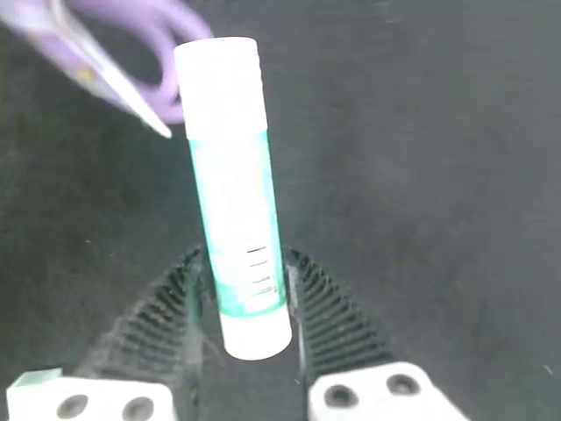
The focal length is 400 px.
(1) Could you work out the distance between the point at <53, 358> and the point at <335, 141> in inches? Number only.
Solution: 6.3
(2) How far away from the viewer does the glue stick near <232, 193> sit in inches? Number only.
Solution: 4.4
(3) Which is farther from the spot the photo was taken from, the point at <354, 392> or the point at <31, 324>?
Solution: point at <31, 324>
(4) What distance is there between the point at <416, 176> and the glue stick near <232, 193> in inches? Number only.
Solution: 4.3
